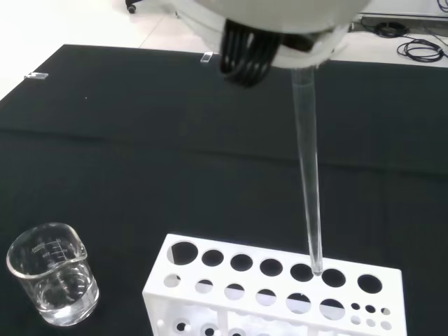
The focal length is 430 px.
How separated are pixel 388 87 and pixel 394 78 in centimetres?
3.8

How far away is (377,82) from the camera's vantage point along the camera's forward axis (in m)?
0.830

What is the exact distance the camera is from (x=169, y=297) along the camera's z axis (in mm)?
390

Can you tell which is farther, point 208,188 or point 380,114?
point 380,114

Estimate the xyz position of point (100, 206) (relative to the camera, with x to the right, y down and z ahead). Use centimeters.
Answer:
(-17.6, 5.4, 60.2)

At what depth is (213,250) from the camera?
1.437ft

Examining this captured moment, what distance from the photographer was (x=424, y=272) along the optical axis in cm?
49.9

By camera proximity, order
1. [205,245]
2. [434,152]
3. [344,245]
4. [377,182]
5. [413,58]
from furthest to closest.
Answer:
1. [413,58]
2. [434,152]
3. [377,182]
4. [344,245]
5. [205,245]

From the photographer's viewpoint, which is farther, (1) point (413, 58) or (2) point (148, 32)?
(2) point (148, 32)

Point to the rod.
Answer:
[308,168]

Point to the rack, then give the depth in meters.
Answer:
(273, 280), 0.397 meters

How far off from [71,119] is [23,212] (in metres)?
0.227

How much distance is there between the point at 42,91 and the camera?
854 millimetres

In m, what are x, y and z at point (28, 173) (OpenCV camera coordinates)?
(-0.304, 0.007, 0.664)

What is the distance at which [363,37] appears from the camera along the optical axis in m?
2.672

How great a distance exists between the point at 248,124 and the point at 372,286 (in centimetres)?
35.3

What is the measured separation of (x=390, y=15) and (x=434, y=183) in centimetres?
247.3

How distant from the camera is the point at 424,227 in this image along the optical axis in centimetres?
55.1

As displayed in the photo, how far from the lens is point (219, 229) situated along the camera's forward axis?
22.08 inches
